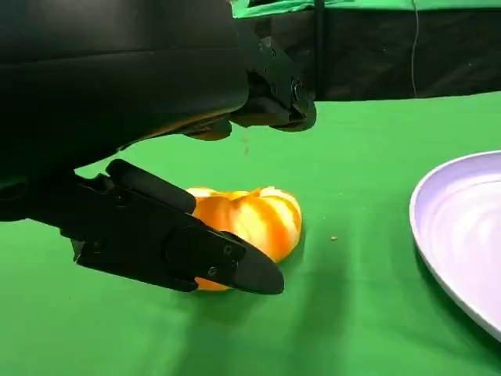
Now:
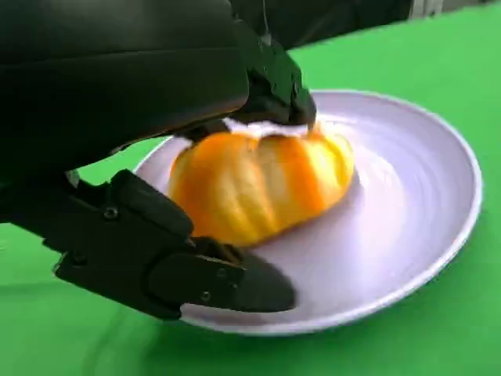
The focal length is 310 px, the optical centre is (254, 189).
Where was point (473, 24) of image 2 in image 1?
out of view
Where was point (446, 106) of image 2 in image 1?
out of view
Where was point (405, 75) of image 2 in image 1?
out of view
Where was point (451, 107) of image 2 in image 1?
out of view
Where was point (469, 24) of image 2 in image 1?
out of view
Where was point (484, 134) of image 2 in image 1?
out of view
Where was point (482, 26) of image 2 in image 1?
out of view
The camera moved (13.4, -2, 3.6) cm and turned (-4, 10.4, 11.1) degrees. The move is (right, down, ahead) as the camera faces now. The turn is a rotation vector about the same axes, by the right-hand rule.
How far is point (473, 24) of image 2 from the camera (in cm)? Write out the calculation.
In image 1: out of view, so can't triangulate
Depth by eye: about 34.7 cm
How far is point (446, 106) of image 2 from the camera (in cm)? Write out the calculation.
In image 1: out of view, so can't triangulate
Depth by eye: about 23.3 cm
